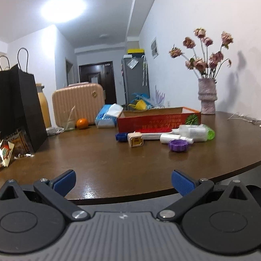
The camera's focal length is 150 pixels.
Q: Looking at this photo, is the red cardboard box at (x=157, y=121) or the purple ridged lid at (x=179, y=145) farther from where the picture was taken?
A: red cardboard box
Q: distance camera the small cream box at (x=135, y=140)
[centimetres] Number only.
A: 43.9
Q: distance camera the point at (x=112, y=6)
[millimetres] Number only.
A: 2192
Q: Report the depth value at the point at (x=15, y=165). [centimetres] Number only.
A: 35.0
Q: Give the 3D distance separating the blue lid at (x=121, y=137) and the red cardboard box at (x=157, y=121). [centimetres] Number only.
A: 15.3
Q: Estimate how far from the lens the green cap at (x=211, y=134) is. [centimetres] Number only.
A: 42.6
